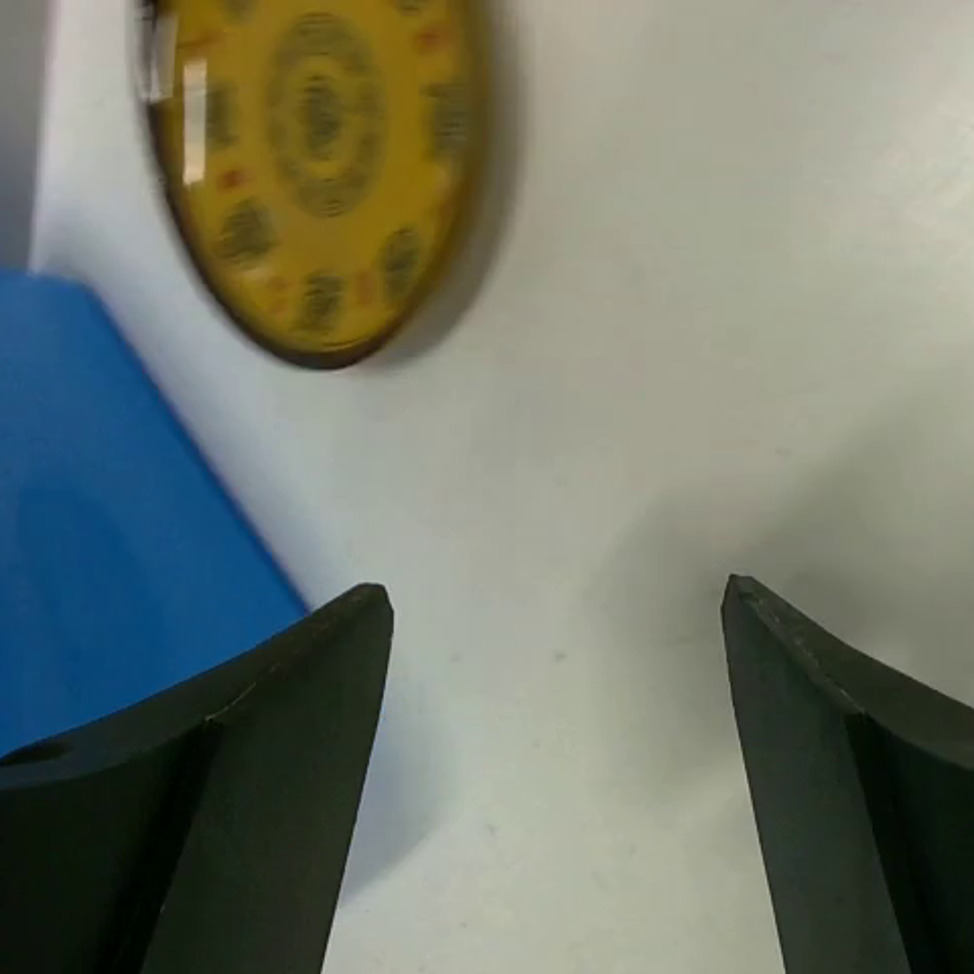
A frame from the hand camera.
The sideways direction that takes the gripper toward the bright blue plastic bin at column 100, row 573 is left.
The way the bright blue plastic bin at column 100, row 573 must go, vertically in the frame, to land at the yellow plate at column 321, row 122 is up.
The bright blue plastic bin at column 100, row 573, when compared with the yellow plate at column 321, row 122 in the photo, sits on the left.
